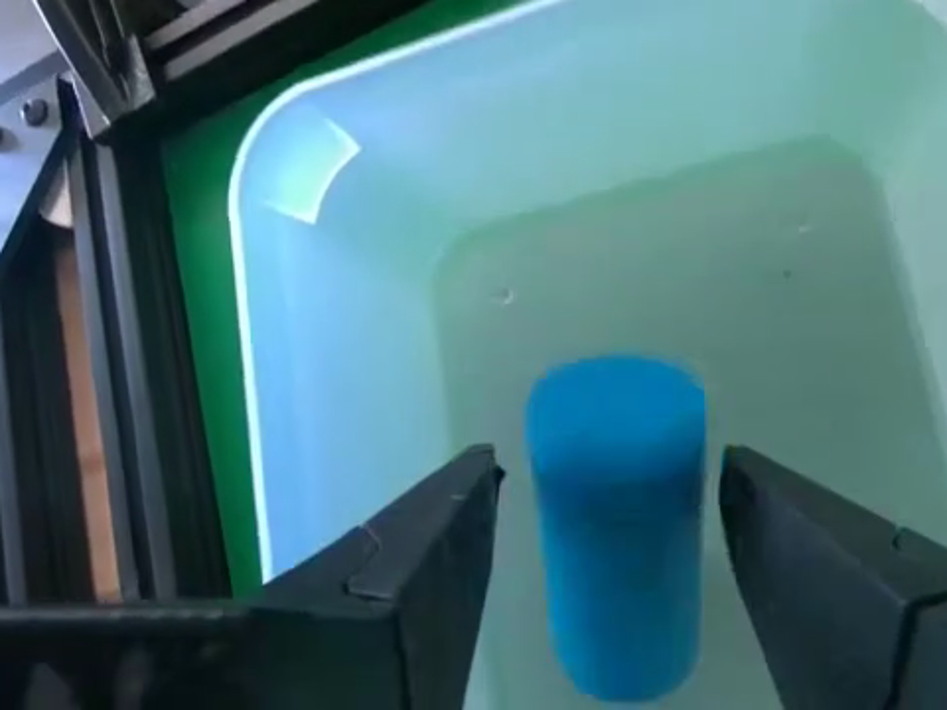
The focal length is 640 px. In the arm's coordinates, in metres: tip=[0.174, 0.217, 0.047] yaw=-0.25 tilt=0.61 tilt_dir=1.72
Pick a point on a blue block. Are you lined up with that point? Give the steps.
Blue block: at (614, 417)
Where the gripper would land, going straight down: (611, 472)
Gap right in the image ≈ 0.003 m
Gap up in the image ≈ 0.009 m
Image right, in the arm's axes = (cos(yaw), sin(yaw)) = (cos(-0.25), sin(-0.25)) = (0.969, -0.247)
Image up, in the arm's axes = (-sin(yaw), cos(yaw)) = (0.247, 0.969)
Move = gap right * image right + gap up * image up = 0.003 * (0.969, -0.247) + 0.009 * (0.247, 0.969) = (0.005, 0.008) m
Goal = tip + move = (0.174, 0.217) + (0.005, 0.008) = (0.179, 0.225) m
Length of the move = sqrt(0.005^2 + 0.008^2) = 0.009 m
Lined up (within 0.02 m)? 0.009 < 0.02, so yes
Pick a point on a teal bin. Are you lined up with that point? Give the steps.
Teal bin: at (772, 194)
Where the gripper would land, going straight down: (611, 472)
Gap right in the image ≈ 0.033 m
Gap up in the image ≈ 0.065 m
Image right, in the arm's axes = (cos(yaw), sin(yaw)) = (cos(-0.25), sin(-0.25)) = (0.969, -0.247)
Image up, in the arm's axes = (-sin(yaw), cos(yaw)) = (0.247, 0.969)
Move = gap right * image right + gap up * image up = 0.033 * (0.969, -0.247) + 0.065 * (0.247, 0.969) = (0.048, 0.055) m
Goal = tip + move = (0.174, 0.217) + (0.048, 0.055) = (0.222, 0.272) m
Length of the move = sqrt(0.048^2 + 0.055^2) = 0.073 m
Lined up (within 0.02 m)? 0.073 >= 0.02, so no
